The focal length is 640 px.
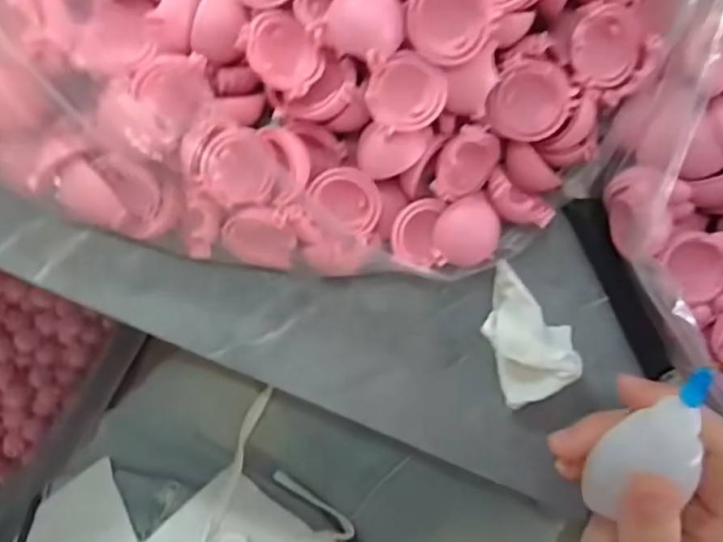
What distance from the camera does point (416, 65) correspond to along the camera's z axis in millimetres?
240

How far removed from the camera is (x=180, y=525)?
398 mm

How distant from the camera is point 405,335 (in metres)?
0.287

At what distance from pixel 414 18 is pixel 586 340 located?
0.159 meters

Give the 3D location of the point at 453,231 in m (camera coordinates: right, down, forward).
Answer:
(0.038, -0.016, 0.265)

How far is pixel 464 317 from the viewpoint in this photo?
0.287 metres

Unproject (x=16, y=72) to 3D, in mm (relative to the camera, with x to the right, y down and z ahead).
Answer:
(-122, -70, 233)

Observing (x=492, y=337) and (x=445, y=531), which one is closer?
(x=492, y=337)

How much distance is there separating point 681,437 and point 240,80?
0.205 metres

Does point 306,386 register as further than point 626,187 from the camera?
Yes

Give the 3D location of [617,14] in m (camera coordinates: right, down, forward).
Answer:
(0.099, -0.099, 0.243)

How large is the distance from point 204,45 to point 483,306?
0.516ft

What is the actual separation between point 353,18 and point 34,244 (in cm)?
16.4

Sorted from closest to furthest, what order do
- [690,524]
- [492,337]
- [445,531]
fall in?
[690,524], [492,337], [445,531]

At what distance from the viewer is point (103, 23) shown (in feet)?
0.808

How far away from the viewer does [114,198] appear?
0.839ft

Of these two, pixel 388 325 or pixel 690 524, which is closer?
pixel 690 524

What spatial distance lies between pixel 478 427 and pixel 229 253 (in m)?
0.136

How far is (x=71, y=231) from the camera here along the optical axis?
279 mm

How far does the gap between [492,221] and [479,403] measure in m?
0.085

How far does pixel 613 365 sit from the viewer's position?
0.957ft

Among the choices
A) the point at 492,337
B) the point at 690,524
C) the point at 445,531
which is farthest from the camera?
the point at 445,531

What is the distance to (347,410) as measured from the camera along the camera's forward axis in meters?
0.290
